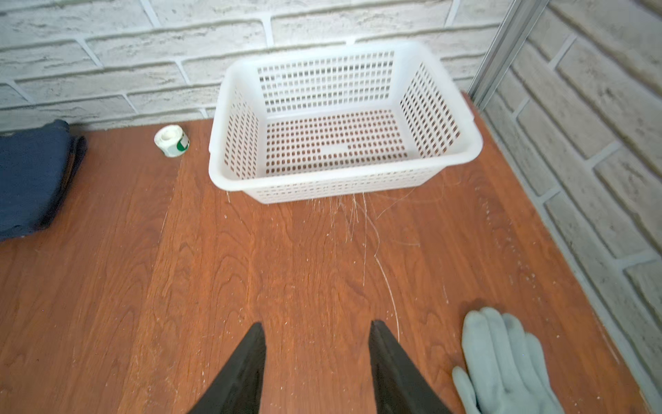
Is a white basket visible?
Yes.
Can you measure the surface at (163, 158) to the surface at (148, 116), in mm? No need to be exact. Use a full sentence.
The distance of the surface at (163, 158) from the surface at (148, 116) is about 119mm.
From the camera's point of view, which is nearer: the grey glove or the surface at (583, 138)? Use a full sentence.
Between the grey glove and the surface at (583, 138), the lens is nearest to the grey glove.
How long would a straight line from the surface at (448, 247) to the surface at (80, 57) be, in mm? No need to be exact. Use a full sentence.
From the surface at (448, 247) to the surface at (80, 57) it is 665mm.
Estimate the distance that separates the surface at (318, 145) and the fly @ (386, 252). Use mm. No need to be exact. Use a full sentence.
I can't find the fly in this picture.
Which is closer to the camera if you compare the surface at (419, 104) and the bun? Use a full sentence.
I can't tell, because I don't see any bun.
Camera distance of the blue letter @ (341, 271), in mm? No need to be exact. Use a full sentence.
I don't see any blue letter in this image.
